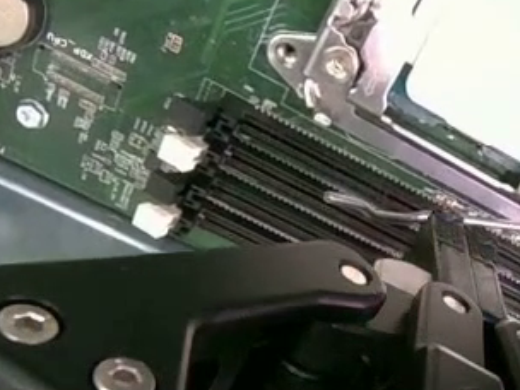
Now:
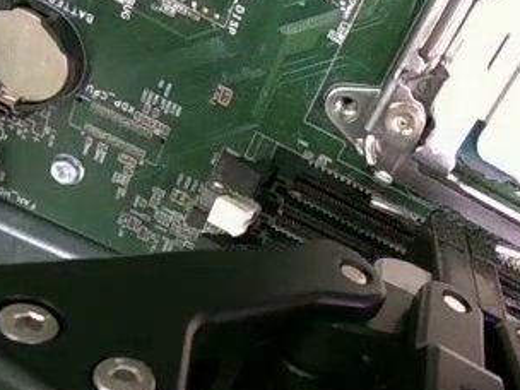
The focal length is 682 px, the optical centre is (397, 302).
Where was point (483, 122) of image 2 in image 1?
[410, 65]
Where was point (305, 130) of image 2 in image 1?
[250, 76]
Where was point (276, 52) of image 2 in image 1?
[220, 1]
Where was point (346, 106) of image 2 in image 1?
[287, 54]
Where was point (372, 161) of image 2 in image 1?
[311, 104]
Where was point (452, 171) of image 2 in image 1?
[385, 113]
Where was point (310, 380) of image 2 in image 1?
on the gripper
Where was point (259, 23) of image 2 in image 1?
out of view
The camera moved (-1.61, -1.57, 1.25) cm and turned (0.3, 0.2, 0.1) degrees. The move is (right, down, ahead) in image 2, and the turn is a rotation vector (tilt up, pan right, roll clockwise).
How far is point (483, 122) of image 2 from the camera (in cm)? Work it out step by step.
In image 1: (410, 65)
Lens distortion: small
Corrected for the turn = (410, 65) rotated by (-0.3, -0.2, -0.1) degrees = (407, 69)
Disparity in x = 407 - 483 = -76 px
Pixels from centre = 407 - 397 = 10 px
Depth = (focal length * move right - pixels from centre * move ahead) / disparity = (682 * (-1.61) - 10 * 1.25) / (-76) = (-1098.02 - 12.5) / (-76) = -1110.52 / (-76) = 14.6 cm
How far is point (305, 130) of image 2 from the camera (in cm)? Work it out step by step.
In image 1: (250, 76)
Lens distortion: small
Corrected for the turn = (250, 76) rotated by (-0.3, -0.2, -0.1) degrees = (247, 80)
Disparity in x = 247 - 305 = -58 px
Pixels from centre = 247 - 397 = -150 px
Depth = (focal length * move right - pixels from centre * move ahead) / disparity = (682 * (-1.61) - (-150) * 1.25) / (-58) = (-1098.02 - (-187.5)) / (-58) = -910.52 / (-58) = 15.7 cm
